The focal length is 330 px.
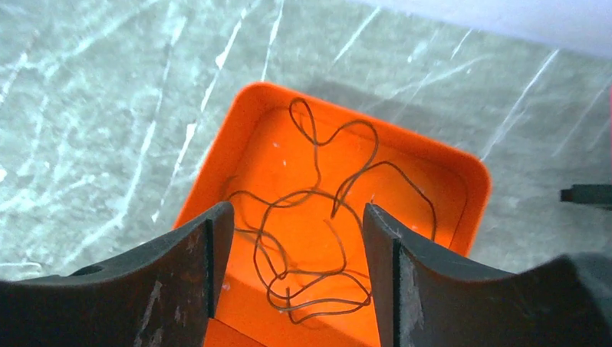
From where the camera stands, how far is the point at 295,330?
0.849 feet

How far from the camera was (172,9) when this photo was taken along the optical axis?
0.336 meters

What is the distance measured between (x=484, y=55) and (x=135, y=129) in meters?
0.321

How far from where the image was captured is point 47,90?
1.131 feet

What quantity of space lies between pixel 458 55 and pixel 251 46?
185mm

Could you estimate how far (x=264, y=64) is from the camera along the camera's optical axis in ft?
1.007

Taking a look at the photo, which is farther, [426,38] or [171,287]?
[426,38]

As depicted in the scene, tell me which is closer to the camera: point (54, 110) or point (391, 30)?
point (391, 30)

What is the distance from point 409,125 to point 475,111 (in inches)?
2.11

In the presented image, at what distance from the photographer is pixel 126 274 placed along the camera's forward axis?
70mm

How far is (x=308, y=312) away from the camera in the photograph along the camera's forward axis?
0.851 feet

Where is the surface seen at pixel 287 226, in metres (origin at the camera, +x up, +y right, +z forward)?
(-0.043, -0.015, 0.274)

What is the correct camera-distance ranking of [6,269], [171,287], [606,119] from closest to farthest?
[171,287]
[606,119]
[6,269]

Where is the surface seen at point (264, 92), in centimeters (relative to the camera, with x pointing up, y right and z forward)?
(6.1, -3.1, 25.0)

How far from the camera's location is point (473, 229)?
0.200m

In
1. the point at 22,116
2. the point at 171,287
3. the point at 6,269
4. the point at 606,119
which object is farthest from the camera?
the point at 22,116

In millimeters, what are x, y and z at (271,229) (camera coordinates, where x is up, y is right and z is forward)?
(-46, -28, 276)

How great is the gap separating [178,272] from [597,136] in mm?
306

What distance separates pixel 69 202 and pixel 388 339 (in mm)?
331

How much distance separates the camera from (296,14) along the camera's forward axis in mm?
310

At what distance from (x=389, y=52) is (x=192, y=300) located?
0.260 m

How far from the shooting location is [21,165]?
13.15 inches

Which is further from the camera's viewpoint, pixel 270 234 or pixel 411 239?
pixel 270 234
